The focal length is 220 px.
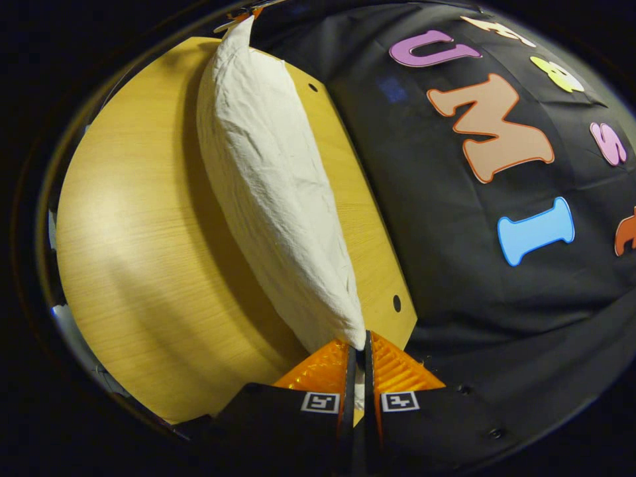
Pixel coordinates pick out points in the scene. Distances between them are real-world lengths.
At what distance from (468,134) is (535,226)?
361 mm

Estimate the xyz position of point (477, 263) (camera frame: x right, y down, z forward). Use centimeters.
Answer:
(45.8, 8.2, 48.5)

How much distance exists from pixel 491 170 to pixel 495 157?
0.159 feet

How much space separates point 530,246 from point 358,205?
54.0cm

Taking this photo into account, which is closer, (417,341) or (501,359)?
(501,359)

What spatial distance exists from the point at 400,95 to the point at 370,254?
58.9 centimetres

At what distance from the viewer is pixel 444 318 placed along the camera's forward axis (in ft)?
1.991

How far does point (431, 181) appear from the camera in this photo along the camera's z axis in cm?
52.4

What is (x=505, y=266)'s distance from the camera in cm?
43.4

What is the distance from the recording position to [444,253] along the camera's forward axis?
545mm

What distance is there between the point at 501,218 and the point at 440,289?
1.051 ft

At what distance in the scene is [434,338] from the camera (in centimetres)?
64.1

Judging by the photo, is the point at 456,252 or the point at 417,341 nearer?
the point at 456,252

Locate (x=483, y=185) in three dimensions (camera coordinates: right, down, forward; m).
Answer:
(0.441, -0.171, 0.430)

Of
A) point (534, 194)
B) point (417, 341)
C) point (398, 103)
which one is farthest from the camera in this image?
point (417, 341)

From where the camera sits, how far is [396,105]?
0.521 m

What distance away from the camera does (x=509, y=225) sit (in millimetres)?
408

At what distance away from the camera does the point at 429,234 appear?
0.564 metres

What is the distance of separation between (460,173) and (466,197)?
0.261 feet

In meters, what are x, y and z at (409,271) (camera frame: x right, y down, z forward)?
(0.299, 0.123, 0.641)

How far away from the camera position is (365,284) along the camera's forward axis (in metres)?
0.455

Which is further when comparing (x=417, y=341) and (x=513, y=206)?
(x=417, y=341)

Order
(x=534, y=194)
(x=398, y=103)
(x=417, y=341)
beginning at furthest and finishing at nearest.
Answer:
(x=417, y=341), (x=398, y=103), (x=534, y=194)
